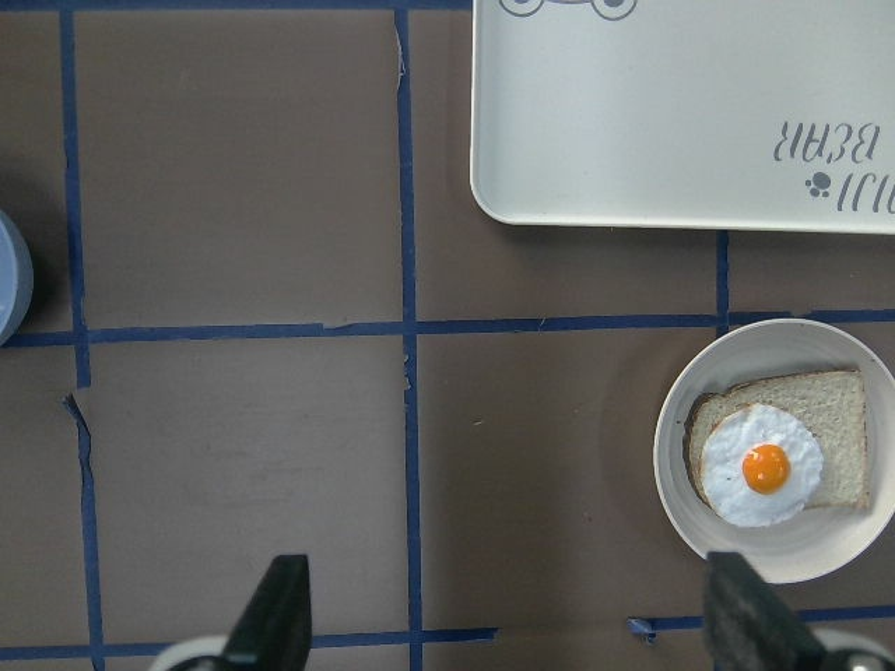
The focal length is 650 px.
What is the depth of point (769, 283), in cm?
49.7
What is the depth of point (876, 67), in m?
0.492
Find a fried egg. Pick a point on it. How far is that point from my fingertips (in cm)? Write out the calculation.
Where the fingertips would meet: at (501, 570), depth ≈ 16.0 cm
Fried egg: at (762, 460), depth ≈ 47.0 cm
Ahead = object depth - fingertip depth = 47.0 - 16.0 = 31.0 cm
Right of the fingertips ≈ 21.3 cm
Down from the fingertips ≈ 3.1 cm
Total distance = √(ahead² + right² + down²) = √(31.0² + 21.3² + 3.1²) = 37.7 cm
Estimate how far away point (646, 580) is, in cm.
50.4
